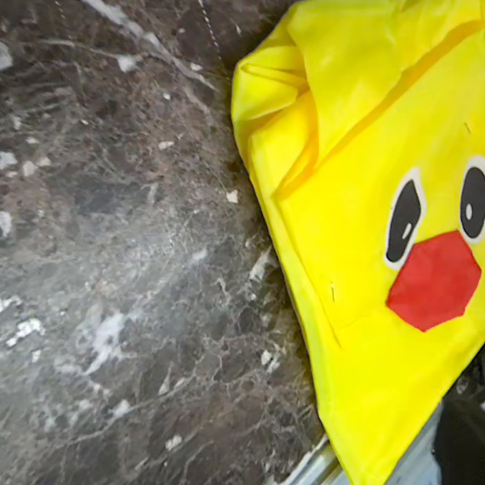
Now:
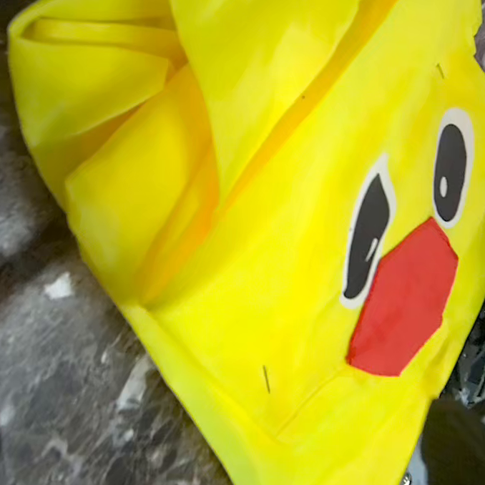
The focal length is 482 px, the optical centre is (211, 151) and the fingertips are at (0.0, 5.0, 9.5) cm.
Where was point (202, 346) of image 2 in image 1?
[301, 241]
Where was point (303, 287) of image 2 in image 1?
[360, 236]
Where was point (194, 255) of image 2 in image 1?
[302, 187]
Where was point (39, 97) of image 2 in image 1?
[240, 98]
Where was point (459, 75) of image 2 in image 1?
[483, 133]
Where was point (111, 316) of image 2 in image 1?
[253, 221]
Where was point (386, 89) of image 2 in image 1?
[416, 125]
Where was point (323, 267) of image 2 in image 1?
[373, 228]
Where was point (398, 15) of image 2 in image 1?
[424, 81]
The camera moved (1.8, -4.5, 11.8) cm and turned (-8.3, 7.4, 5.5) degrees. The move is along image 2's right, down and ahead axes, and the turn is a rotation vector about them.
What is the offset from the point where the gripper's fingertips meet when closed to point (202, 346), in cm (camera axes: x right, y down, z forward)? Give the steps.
Same point in image 1: (301, 241)
Lens distortion: small
With the camera's turn undone = (301, 241) rotated by (8.3, -7.4, -5.5) degrees = (241, 164)
Parallax in y = 164 - 346 = -182 px
Pixels from centre = 164 - 151 = 13 px
Depth = (focal length × move down - pixels from centre × move ahead) / parallax = (482 × (-4.5) - 13 × 11.8) / (-182) = (-2169 - 153.4) / (-182) = -2322.4 / (-182) = 12.8 cm
Right of the camera ≈ -0.2 cm
Down from the camera ≈ 4.8 cm
Offset = (right, down, depth) - fingertips = (-0.2, 4.8, 12.8) - (0.0, 5.0, 9.5) = (-0.2, -0.2, 3.3) cm
Between the fingers? no
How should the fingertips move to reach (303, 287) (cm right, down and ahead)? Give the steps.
Same point in image 1: (360, 236)
Lens distortion: small
With the camera's turn undone = (360, 236) rotated by (8.3, -7.4, -5.5) degrees = (296, 153)
Parallax in y = 153 - 287 = -134 px
Pixels from centre = 153 - 151 = 2 px
Depth = (focal length × move down - pixels from centre × move ahead) / parallax = (482 × (-4.5) - 2 × 11.8) / (-134) = (-2169 - 23.6) / (-134) = -2192.6 / (-134) = 16.4 cm
Right of the camera ≈ 3.1 cm
Down from the camera ≈ 4.3 cm
Offset = (right, down, depth) - fingertips = (3.1, 4.3, 16.4) - (0.0, 5.0, 9.5) = (3.1, -0.7, 6.9) cm
Between the fingers? no
